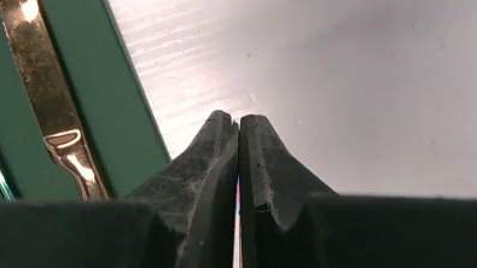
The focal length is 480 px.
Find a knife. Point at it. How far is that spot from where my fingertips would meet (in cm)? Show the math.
Where the fingertips would meet: at (238, 123), depth ≈ 14.9 cm
Knife: at (36, 58), depth ≈ 20.9 cm
Forward = object depth - fingertip depth = 20.9 - 14.9 = 6.0 cm
Right of the fingertips ≈ -9.0 cm
Down from the fingertips ≈ -2.1 cm
Total distance = √(forward² + right² + down²) = √(6.0² + (-9.0)² + (-2.1)²) = 11.0 cm
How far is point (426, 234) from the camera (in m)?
0.032
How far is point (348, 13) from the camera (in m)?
0.207
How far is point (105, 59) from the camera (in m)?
0.212
